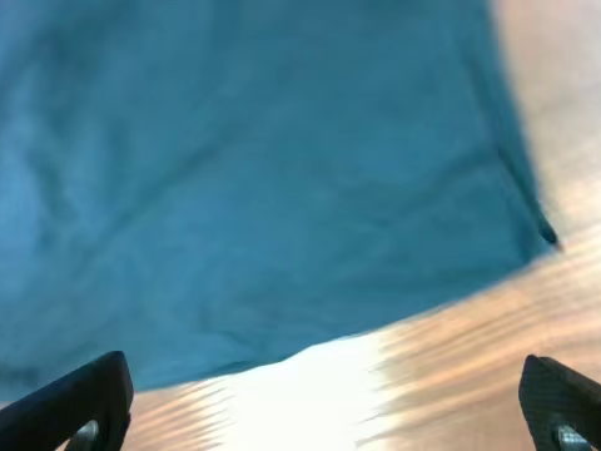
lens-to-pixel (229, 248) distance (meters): 0.294
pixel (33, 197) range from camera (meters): 0.316
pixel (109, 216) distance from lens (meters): 0.307
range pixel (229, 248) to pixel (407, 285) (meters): 0.127
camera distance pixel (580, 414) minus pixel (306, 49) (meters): -0.176
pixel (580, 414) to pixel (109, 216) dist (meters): 0.306
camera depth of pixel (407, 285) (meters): 0.274
